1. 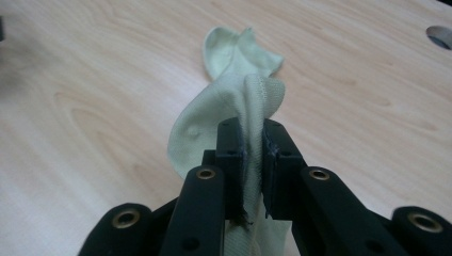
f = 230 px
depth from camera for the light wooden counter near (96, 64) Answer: 0.25 meters from the camera.
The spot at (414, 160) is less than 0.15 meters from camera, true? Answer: No.
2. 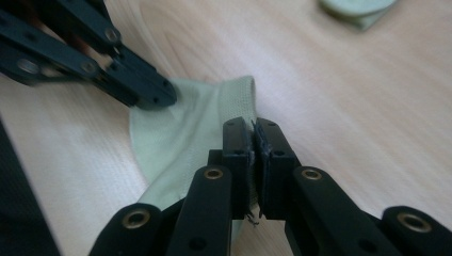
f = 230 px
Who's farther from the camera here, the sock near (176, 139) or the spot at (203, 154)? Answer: Probably the sock near (176, 139).
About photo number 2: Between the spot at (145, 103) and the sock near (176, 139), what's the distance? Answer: Best guess: 0.03 meters.
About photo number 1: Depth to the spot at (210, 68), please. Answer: Close to 0.26 meters.
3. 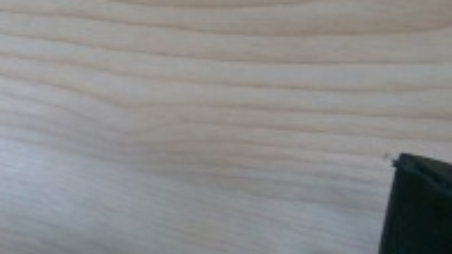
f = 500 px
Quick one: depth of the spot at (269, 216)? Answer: About 0.12 meters from the camera.
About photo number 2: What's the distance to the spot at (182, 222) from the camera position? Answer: Somewhere near 0.05 meters.
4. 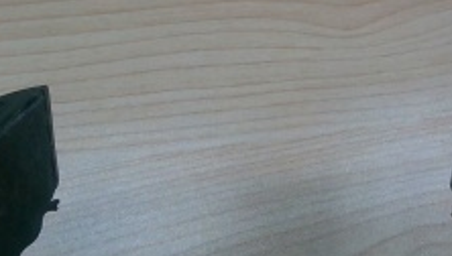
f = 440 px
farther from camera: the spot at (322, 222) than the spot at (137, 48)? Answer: No.
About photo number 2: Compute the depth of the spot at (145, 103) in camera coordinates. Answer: 0.14 meters, roughly.
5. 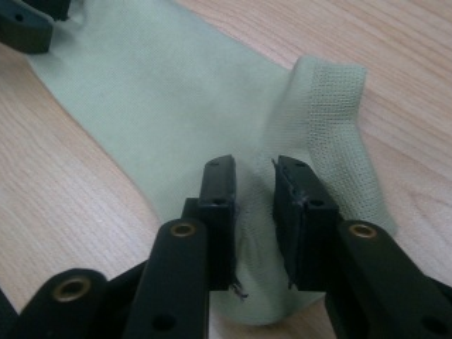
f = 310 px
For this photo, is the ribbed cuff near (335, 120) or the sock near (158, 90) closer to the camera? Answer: It's the ribbed cuff.
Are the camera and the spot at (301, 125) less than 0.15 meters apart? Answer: Yes.
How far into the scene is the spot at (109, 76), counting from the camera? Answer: 0.14 meters, roughly.
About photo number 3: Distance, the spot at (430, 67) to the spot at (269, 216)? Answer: I'd say 0.07 meters.
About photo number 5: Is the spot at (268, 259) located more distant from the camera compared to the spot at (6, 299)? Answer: No.
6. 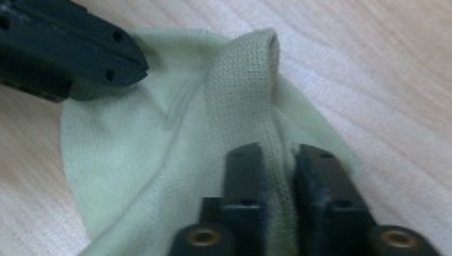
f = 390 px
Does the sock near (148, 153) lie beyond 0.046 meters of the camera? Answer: Yes.
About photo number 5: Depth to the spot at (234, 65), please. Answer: That's 0.12 meters.
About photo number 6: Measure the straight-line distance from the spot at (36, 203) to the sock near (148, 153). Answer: I'd say 0.05 meters.
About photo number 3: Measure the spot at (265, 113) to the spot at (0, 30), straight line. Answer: ~0.08 meters
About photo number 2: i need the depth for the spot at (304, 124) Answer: About 0.15 meters from the camera.
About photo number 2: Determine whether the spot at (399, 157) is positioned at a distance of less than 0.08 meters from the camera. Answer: No.
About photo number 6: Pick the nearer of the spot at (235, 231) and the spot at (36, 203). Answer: The spot at (235, 231), it seems.
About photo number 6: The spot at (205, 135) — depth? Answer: 0.10 meters, roughly.
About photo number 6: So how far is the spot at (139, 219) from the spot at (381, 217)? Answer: The distance is about 0.07 meters.
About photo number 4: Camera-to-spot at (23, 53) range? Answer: Maybe 0.16 meters.
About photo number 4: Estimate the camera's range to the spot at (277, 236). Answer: Somewhere near 0.13 meters.
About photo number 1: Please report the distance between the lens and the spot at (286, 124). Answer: About 0.23 meters from the camera.
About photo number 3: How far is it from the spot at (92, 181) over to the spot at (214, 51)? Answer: The distance is about 0.05 meters.
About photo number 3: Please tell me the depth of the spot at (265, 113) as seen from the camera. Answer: Its depth is about 0.14 meters.
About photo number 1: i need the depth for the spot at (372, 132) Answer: Maybe 0.24 meters.
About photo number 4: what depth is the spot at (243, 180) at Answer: Depth: 0.13 meters.
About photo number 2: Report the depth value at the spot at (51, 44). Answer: Maybe 0.10 meters.
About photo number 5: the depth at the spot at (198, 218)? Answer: Its depth is about 0.08 meters.
